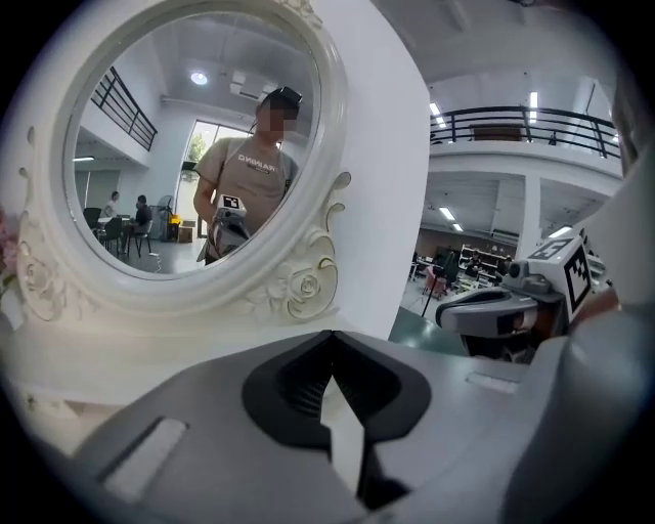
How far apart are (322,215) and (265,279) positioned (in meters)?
0.150

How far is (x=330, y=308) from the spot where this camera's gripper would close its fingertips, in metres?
0.245

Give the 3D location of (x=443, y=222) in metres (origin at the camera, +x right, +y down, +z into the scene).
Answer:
(3.534, -1.114, 4.158)

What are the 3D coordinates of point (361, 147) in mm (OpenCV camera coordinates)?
(80, -283, 344)

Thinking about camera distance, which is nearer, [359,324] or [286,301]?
[286,301]

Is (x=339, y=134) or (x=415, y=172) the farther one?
(x=415, y=172)

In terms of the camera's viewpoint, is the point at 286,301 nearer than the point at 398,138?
Yes

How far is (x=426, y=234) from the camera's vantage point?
15.969 ft

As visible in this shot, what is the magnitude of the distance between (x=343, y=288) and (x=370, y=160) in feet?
1.212

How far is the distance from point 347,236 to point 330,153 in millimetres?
211

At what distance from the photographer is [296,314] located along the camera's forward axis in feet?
0.956

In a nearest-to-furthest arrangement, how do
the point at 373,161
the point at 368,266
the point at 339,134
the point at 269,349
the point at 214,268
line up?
the point at 269,349 → the point at 214,268 → the point at 339,134 → the point at 373,161 → the point at 368,266

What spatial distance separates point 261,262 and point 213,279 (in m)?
0.073

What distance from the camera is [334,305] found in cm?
35.4

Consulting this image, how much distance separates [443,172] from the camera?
205.2 centimetres

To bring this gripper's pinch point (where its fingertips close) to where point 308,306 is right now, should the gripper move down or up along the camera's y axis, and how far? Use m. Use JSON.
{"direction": "down", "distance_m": 0.047}

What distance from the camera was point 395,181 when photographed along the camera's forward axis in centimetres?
48.4

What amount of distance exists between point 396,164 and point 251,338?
2.090 ft

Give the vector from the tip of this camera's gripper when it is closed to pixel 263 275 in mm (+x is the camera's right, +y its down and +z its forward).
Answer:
(-113, -26, 119)

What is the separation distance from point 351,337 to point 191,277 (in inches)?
8.85

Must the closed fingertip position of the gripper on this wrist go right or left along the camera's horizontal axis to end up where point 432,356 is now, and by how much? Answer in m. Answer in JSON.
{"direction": "right", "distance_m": 0.036}

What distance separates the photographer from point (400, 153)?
46.7 cm

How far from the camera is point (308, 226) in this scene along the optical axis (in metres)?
0.257

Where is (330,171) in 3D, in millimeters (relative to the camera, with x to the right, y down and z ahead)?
(-1, -151, 248)

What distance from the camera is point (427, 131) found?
0.598 metres

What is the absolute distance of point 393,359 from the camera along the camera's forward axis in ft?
0.190

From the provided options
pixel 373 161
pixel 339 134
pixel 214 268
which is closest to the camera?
pixel 214 268
